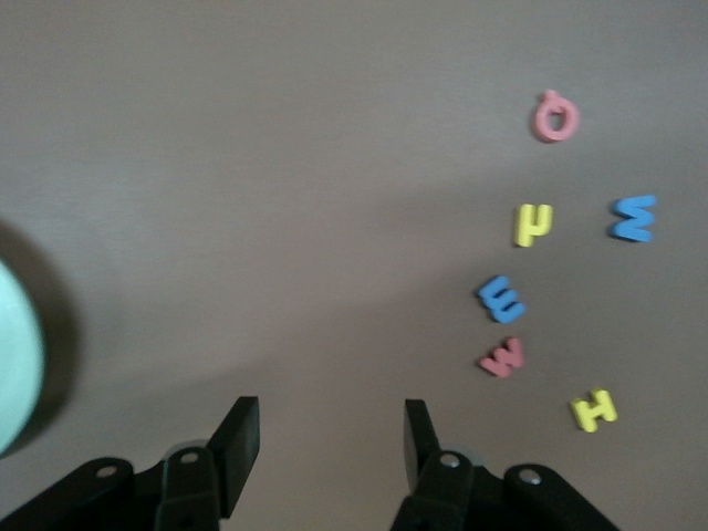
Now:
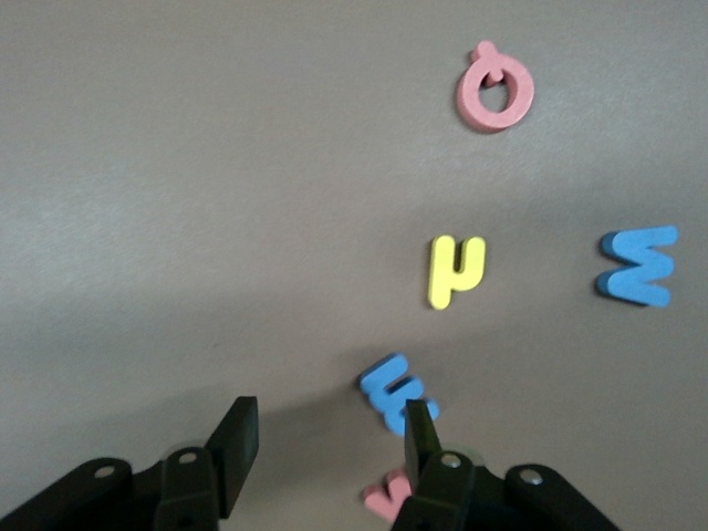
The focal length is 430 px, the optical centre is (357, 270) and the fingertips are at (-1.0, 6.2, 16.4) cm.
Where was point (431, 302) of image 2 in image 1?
[518, 243]
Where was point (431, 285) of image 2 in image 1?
[518, 233]
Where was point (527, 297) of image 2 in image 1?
[571, 238]
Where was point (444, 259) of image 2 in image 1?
[526, 217]
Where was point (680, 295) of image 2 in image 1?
[657, 235]
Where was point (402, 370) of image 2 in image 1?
[502, 284]
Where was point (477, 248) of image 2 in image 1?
[547, 211]
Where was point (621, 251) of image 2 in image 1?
[623, 210]
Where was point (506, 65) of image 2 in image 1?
[562, 104]
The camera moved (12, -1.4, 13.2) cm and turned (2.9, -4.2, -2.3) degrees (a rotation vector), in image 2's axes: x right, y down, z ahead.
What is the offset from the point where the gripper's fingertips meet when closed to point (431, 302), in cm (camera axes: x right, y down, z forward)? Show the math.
Match in image 1: (518, 243)
Lens distortion: small
Without the rotation = (518, 243) rotated by (-2.9, 4.2, 2.3) degrees = (555, 272)
Parallax in x = 555 − 431 = 124 px
Pixels from centre = 555 − 357 = 198 px
Depth = (focal length × move right − pixels from centre × move ahead) / parallax = (430 × 12 − 198 × 13.2) / 124 = (5160 − 2613.6) / 124 = 2546.4 / 124 = 20.5 cm
Right of the camera = (x − centre x) × depth / focal length = (431 − 357) × 20.5 / 430 = 3.5 cm
Down from the camera = (y − centre y) × depth / focal length = (302 − 270) × 20.5 / 430 = 1.5 cm
From the fingertips = (right, down, depth) − fingertips = (3.5, 1.5, 20.5) − (-1.0, 6.2, 16.4) = (4.5, -4.7, 4.1) cm
Would closing now pinch that exact spot? no
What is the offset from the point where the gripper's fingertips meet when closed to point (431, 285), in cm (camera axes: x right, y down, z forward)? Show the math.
Match in image 1: (518, 233)
Lens distortion: small
Without the rotation = (518, 233) rotated by (-2.9, 4.2, 2.3) degrees = (555, 261)
Parallax in x = 555 − 431 = 124 px
Pixels from centre = 555 − 357 = 198 px
Depth = (focal length × move right − pixels from centre × move ahead) / parallax = (430 × 12 − 198 × 13.2) / 124 = (5160 − 2613.6) / 124 = 2546.4 / 124 = 20.5 cm
Right of the camera = (x − centre x) × depth / focal length = (431 − 357) × 20.5 / 430 = 3.5 cm
Down from the camera = (y − centre y) × depth / focal length = (285 − 270) × 20.5 / 430 = 0.7 cm
From the fingertips = (right, down, depth) − fingertips = (3.5, 0.7, 20.5) − (-1.0, 6.2, 16.4) = (4.5, -5.5, 4.1) cm
Would closing now pinch that exact spot? no
